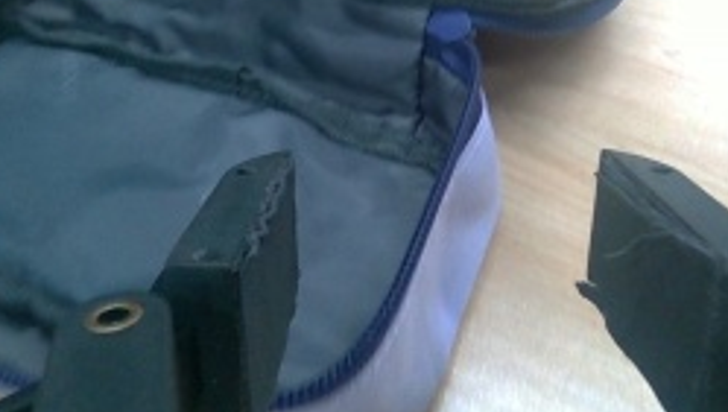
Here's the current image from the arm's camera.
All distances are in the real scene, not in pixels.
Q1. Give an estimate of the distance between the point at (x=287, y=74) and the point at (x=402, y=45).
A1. about 45 mm

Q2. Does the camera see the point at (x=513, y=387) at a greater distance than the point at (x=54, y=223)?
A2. no

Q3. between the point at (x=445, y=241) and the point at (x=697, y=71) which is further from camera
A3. the point at (x=697, y=71)

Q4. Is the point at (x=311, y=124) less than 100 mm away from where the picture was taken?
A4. no

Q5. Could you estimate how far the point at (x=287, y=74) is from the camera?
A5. about 211 mm

